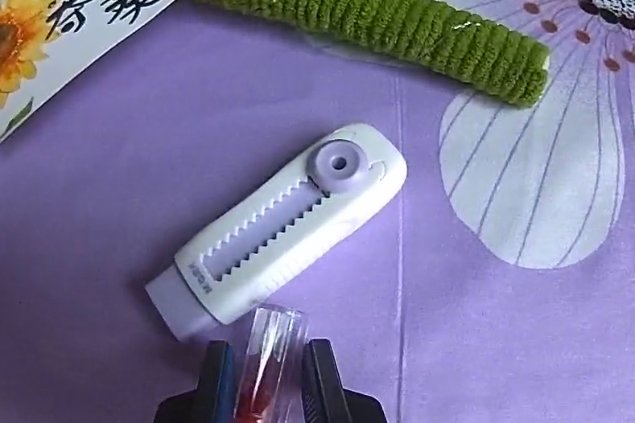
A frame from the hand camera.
How far away from the viewer does the white correction tape at (x=287, y=224) sit in cm?
Answer:
13.0 cm.
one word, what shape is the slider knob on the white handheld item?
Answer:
Round
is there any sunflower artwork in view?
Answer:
Yes, in the top left corner.
Can you estimate how long the white correction tape at (x=287, y=224) is in cm?
Answer:
7.8 cm.
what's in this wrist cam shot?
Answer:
A white and lavender slider-style stationery item lies on a purple floral cloth, with a fuzzy green ribbed object, a sunflower-printed item and a clear and red object at the dark gripper jaws.
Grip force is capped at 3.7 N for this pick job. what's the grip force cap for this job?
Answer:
The grip force cap is 3.7 N.
Determine the physical width of the white correction tape at (x=287, y=224). Give it in cm.
Answer:
2.5 cm.
